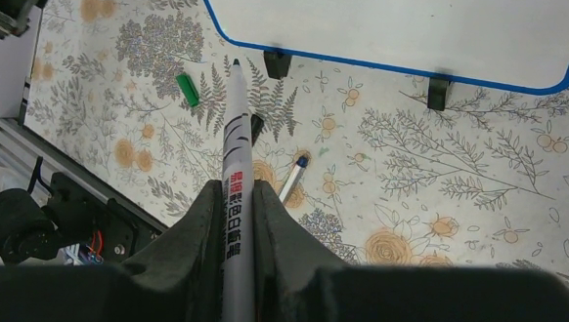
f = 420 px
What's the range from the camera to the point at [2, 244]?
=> 18.0in
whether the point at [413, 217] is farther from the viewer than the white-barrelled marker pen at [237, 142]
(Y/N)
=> Y
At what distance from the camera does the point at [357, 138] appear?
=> 15.6in
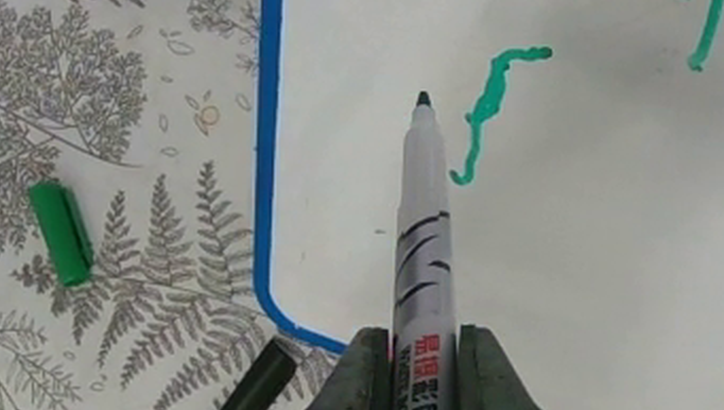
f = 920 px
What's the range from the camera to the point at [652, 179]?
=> 9.4in
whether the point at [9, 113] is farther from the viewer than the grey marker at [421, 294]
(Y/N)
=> Y
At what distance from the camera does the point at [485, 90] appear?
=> 9.5in
